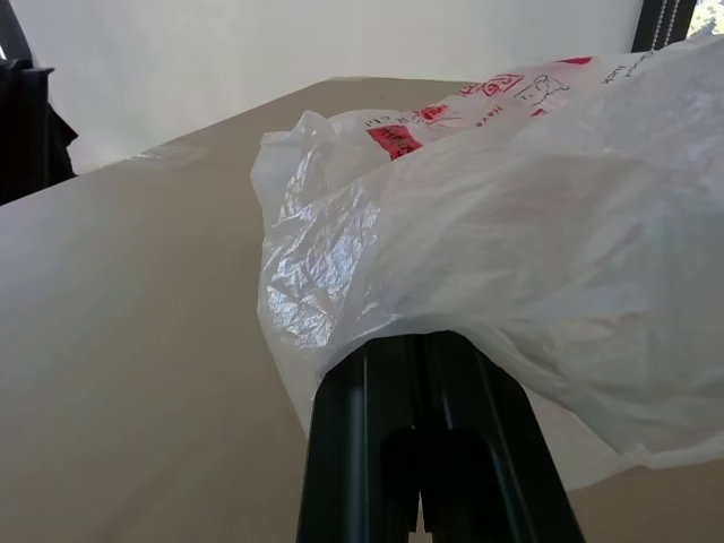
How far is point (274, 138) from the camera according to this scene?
176 millimetres

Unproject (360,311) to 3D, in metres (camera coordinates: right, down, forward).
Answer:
(0.000, 0.007, 0.079)

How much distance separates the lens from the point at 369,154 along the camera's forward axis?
155mm

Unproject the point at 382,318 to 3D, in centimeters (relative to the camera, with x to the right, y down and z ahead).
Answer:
(0.3, 0.8, 7.6)

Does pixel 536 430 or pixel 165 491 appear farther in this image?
pixel 165 491

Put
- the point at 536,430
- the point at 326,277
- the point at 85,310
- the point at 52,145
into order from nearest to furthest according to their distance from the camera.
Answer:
the point at 536,430
the point at 326,277
the point at 85,310
the point at 52,145

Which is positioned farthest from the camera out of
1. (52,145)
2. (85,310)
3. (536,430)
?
(52,145)

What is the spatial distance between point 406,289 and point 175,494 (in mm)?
107

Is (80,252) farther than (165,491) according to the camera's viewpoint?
Yes

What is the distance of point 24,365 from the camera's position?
7.56 inches

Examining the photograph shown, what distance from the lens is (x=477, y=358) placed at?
0.228 feet

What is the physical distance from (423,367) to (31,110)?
983 mm

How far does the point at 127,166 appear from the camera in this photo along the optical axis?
16.75 inches

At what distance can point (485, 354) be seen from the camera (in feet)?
0.245

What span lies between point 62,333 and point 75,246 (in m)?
0.103

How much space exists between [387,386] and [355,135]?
0.377ft

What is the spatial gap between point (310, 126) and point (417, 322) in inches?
4.51

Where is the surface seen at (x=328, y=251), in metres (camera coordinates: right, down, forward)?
(-0.008, -0.005, 0.107)

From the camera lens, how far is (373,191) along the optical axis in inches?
4.44

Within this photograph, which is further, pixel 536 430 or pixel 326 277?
pixel 326 277

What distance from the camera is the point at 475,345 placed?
0.074 meters

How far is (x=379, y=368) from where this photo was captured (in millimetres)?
67
